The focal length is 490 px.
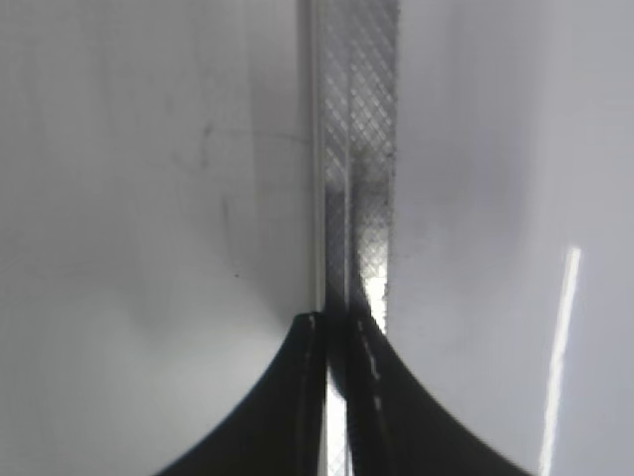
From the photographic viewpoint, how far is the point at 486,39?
10.8 cm

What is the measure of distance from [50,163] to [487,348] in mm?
117

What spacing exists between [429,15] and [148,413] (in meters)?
0.116

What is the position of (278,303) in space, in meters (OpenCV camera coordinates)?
(-0.010, 0.016, 0.123)

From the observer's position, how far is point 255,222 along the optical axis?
0.114 metres

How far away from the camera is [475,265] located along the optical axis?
0.127 metres

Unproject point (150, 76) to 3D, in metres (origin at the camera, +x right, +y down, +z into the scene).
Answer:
(-0.034, -0.034, 0.101)

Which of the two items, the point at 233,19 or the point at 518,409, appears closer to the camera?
the point at 233,19

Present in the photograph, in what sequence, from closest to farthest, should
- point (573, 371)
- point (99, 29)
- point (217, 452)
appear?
1. point (217, 452)
2. point (99, 29)
3. point (573, 371)

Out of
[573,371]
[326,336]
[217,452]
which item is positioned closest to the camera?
[217,452]

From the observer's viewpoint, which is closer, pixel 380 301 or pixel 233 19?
pixel 233 19

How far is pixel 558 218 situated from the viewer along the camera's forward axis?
0.414 ft

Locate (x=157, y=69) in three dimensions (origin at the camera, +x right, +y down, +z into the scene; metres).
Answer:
(-0.033, -0.035, 0.101)

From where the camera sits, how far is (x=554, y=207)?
0.125 m

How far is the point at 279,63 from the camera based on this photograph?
10.2 cm

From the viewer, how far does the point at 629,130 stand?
0.398 ft

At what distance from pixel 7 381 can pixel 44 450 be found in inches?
0.84

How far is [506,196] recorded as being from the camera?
0.122 m

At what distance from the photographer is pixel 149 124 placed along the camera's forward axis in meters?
0.104

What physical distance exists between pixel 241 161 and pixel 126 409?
7.0 centimetres

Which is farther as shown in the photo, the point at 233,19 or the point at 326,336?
the point at 326,336

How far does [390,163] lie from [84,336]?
0.270 ft

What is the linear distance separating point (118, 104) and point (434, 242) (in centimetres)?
7.9
